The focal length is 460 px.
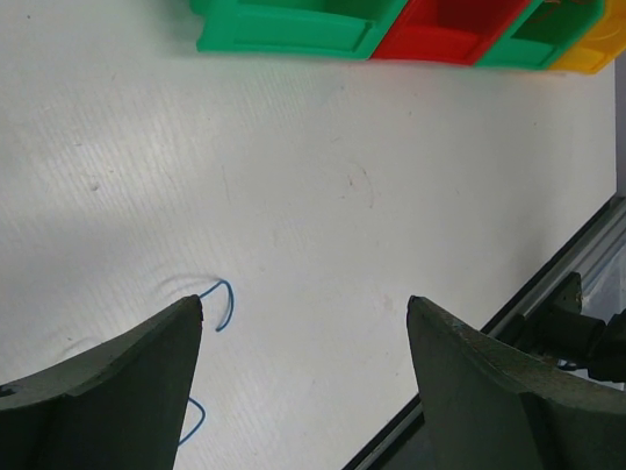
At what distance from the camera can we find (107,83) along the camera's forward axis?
0.24 meters

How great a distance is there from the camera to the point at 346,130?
1.131 feet

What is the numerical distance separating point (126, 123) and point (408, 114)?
230 millimetres

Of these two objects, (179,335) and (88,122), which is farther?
(88,122)

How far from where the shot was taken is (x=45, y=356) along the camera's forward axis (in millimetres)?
236

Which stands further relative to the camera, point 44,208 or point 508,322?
point 508,322

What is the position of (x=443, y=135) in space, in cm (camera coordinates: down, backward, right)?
(-8.9, -41.6, 11.7)

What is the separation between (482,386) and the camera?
86 millimetres

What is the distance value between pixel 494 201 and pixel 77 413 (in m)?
0.48

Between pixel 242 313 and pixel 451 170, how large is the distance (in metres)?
0.24

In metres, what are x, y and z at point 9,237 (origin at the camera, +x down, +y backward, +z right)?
(0.001, -0.219, -0.148)

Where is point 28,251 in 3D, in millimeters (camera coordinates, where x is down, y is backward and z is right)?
(8, -225, -143)

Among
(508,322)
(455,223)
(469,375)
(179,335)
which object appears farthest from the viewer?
(508,322)

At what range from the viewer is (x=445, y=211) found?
0.43m

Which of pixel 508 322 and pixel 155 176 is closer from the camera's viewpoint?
pixel 155 176

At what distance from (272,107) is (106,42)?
10.5 cm

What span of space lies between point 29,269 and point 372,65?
26.9 centimetres

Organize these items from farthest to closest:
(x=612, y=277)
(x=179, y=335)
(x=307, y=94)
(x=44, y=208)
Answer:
(x=612, y=277), (x=307, y=94), (x=44, y=208), (x=179, y=335)

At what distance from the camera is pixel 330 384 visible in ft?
1.22

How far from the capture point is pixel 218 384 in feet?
1.00

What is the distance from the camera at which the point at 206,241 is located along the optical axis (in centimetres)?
28.5

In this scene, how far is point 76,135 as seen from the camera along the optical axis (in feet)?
0.76

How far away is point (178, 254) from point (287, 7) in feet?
0.56
